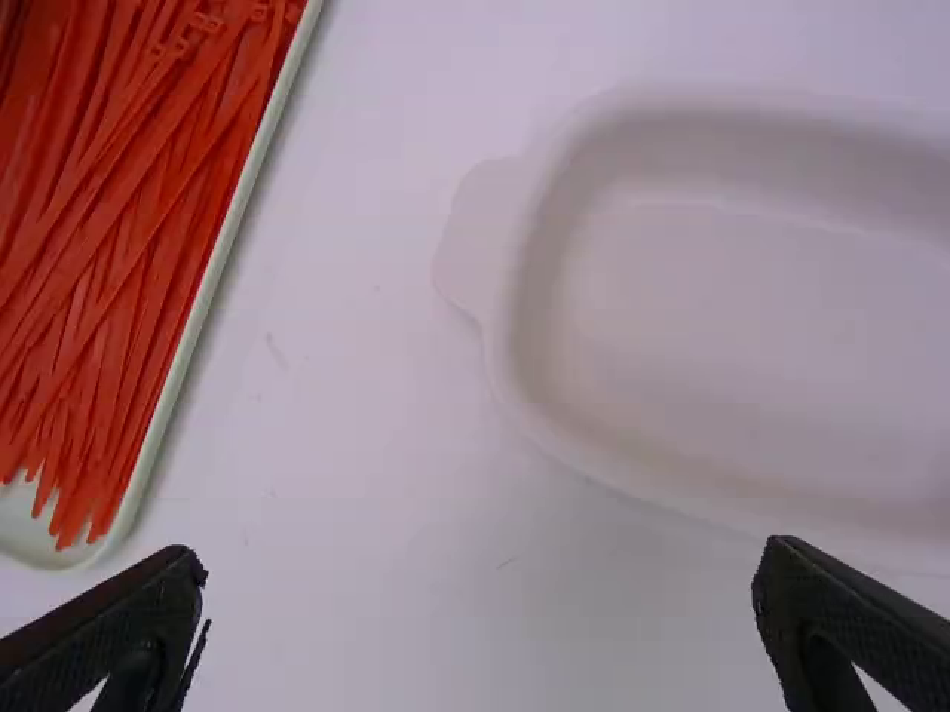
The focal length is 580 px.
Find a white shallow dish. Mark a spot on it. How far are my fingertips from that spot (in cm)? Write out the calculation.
Where the fingertips would meet: pixel (481, 576), depth ≈ 9.5 cm
White shallow dish: pixel (704, 281), depth ≈ 23.2 cm
Ahead = object depth - fingertip depth = 23.2 - 9.5 = 13.7 cm
Right of the fingertips ≈ 9.0 cm
Down from the fingertips ≈ -6.7 cm
Total distance = √(ahead² + right² + down²) = √(13.7² + 9.0² + (-6.7)²) = 17.7 cm
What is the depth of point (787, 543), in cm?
8.7
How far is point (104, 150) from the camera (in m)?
0.276
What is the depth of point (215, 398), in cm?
25.9
